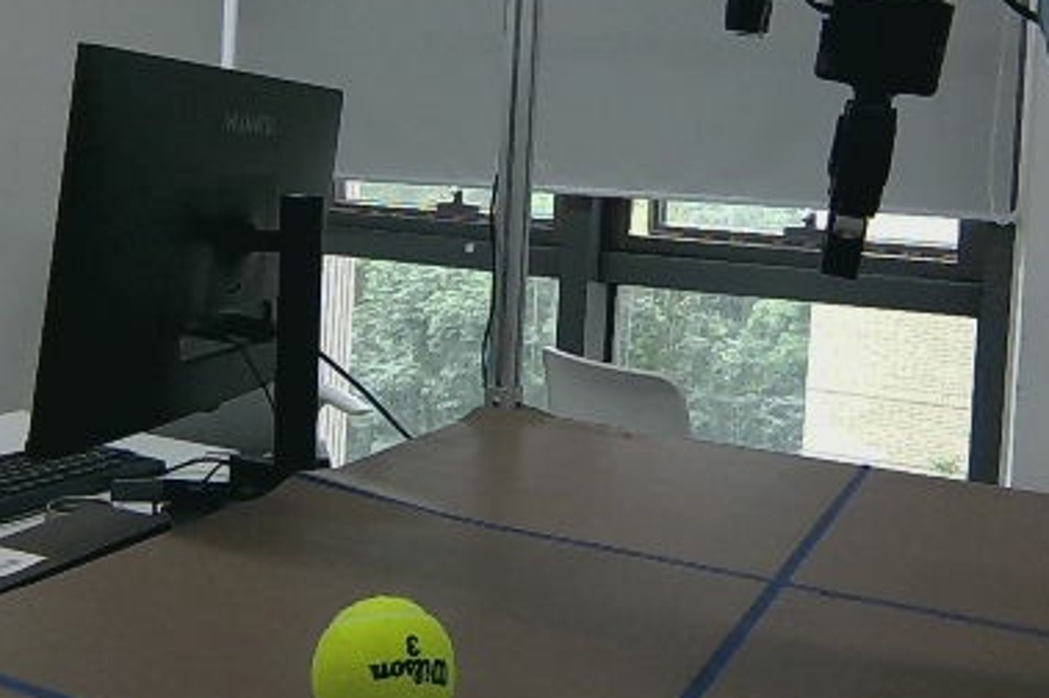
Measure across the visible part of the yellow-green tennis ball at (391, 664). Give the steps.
Actual size ≈ 6.7 cm
Edge pixels: (311, 682), (451, 652)
Size in pixels = √((451 − 311)² + (682 − 652)²) = 143 px
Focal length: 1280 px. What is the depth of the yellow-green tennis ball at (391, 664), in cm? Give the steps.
Distance = focal length × actual size ÷ size in pixels = 1280 × 6.7 ÷ 143 = 60.0 cm
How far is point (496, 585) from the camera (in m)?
0.839
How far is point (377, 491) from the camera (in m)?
1.040
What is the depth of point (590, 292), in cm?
282.7
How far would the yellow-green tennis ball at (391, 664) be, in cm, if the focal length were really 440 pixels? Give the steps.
Distance = focal length × actual size ÷ size in pixels = 440 × 6.7 ÷ 143 = 20.6 cm
